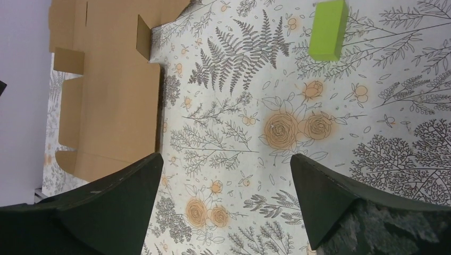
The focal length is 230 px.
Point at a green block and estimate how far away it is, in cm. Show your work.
Pixel: (328, 31)
Endpoints: (312, 27), (344, 32)
Size in the image = √((344 − 312)² + (32 − 27)²) = 32 px
Physical size ≈ 3.1 cm
Depth = focal length × physical size ÷ size in the image = 230 × 3.1 ÷ 32 = 22.3 cm
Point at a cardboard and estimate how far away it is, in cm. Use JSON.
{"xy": [111, 90], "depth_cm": 47.2}
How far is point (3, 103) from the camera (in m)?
0.635
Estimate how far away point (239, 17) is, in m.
0.301
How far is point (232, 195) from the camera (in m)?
0.296
